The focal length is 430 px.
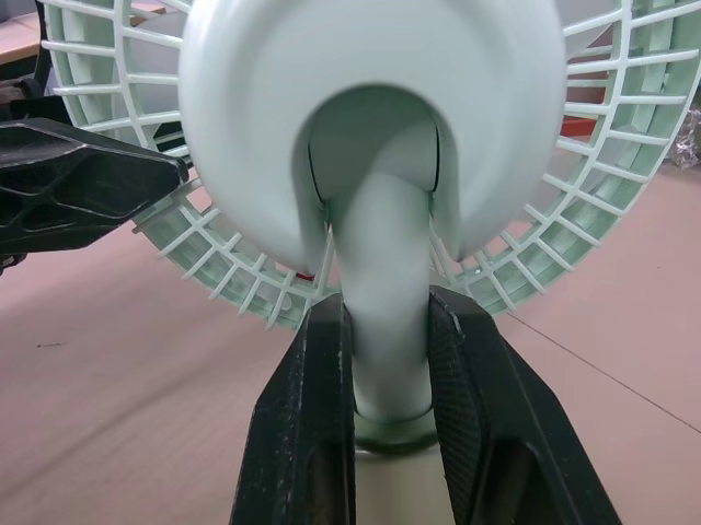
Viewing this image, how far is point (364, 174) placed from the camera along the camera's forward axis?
0.219 ft

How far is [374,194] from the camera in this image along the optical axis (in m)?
0.068

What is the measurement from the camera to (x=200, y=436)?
0.230 m

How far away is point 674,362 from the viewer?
220 mm

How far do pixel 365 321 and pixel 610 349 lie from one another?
0.206 metres

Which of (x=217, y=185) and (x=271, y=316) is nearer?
(x=217, y=185)

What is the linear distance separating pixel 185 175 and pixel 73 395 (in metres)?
0.244

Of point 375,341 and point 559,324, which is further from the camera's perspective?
point 559,324

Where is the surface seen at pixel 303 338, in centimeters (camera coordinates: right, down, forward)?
(-0.8, 1.2, 6.9)

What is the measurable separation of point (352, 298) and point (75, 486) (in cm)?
22.7

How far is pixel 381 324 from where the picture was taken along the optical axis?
0.268ft

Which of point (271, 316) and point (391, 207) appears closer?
point (391, 207)

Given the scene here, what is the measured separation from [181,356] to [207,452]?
75 mm

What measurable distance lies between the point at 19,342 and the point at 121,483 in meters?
0.167

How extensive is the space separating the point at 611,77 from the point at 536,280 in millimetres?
47

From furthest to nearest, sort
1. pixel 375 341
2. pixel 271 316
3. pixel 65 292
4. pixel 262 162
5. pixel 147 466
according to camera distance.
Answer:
pixel 65 292 → pixel 147 466 → pixel 271 316 → pixel 375 341 → pixel 262 162

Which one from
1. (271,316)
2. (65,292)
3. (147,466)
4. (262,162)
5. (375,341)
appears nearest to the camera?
(262,162)

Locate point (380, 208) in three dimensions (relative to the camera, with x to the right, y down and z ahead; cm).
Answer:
(0.5, -0.9, 7.0)

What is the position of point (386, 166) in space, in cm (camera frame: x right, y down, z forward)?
(0.5, -1.5, 6.6)

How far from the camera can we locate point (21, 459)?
0.239 meters

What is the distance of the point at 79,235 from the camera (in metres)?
0.090

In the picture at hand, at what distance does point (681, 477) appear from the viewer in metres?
0.181

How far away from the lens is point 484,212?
6.3cm
